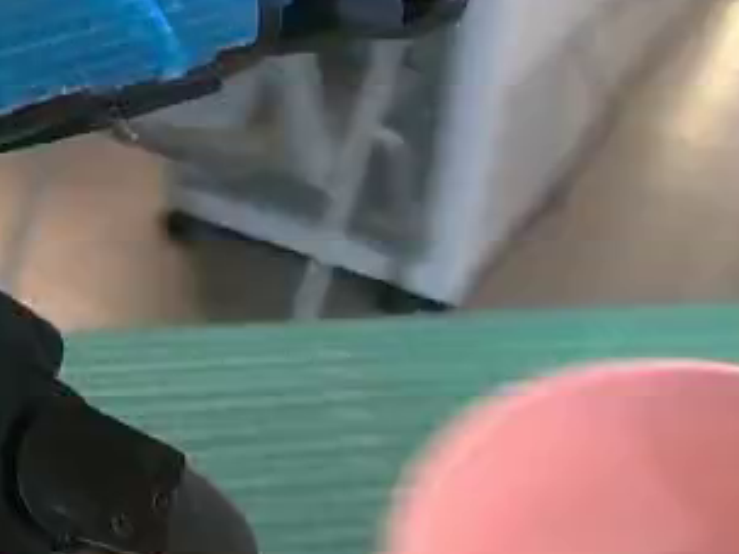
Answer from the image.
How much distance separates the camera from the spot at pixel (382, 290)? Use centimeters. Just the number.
164.0
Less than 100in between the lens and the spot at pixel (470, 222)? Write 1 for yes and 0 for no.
1
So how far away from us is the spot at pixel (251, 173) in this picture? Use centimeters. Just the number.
151.7
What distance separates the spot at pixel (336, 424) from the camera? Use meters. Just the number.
0.399
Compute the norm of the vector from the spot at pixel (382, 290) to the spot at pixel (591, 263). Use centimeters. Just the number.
39.1
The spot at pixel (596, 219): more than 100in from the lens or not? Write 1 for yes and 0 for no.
0
